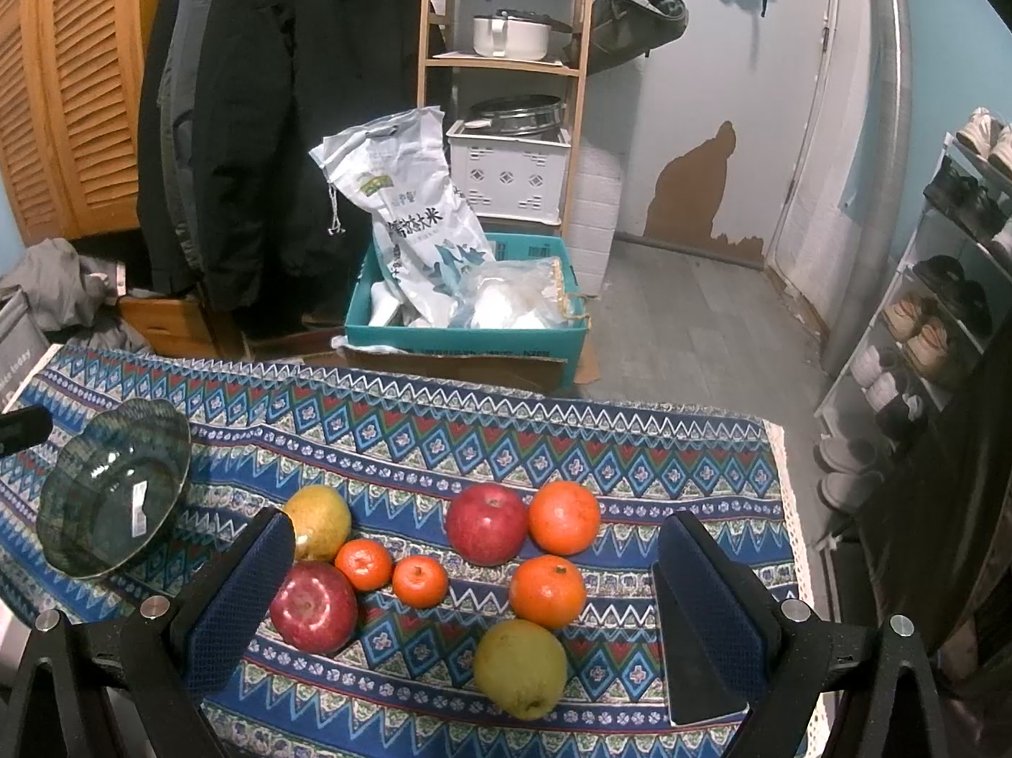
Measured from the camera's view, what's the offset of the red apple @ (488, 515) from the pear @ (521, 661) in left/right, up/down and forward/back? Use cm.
2.0 left / 8.3 up / 8.6 forward
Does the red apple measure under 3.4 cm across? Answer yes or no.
no
